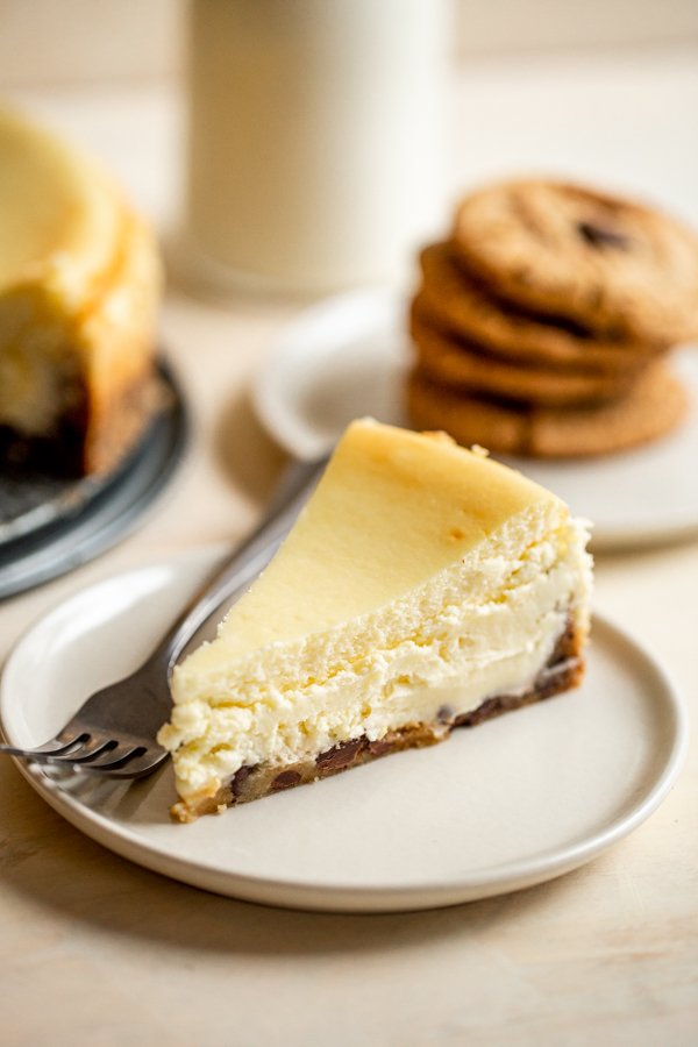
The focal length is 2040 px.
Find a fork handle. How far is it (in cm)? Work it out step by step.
Location: (241, 561)
Edges: (157, 663), (325, 458)
Size in the image = √((325 − 157)² + (663 − 458)²) = 265 px
Actual size ≈ 6.4 cm
Distance from the camera = focal length × actual size ÷ size in the image = 2040 × 6.4 ÷ 265 = 49.3 cm
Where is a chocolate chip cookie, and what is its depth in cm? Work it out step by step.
Location: (552, 424)
Edges: (412, 419), (682, 417)
Size in the image = √((682 − 412)² + (419 − 417)²) = 270 px
Actual size ≈ 7.5 cm
Distance from the camera = focal length × actual size ÷ size in the image = 2040 × 7.5 ÷ 270 = 56.7 cm
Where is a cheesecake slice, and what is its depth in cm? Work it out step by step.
Location: (383, 622)
Edges: (177, 769), (557, 500)
Size in the image = √((557 − 177)² + (769 − 500)²) = 466 px
Actual size ≈ 10.3 cm
Distance from the camera = focal length × actual size ÷ size in the image = 2040 × 10.3 ÷ 466 = 45.1 cm
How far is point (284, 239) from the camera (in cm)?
66.7
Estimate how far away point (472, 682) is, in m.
0.460
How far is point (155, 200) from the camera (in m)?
0.770
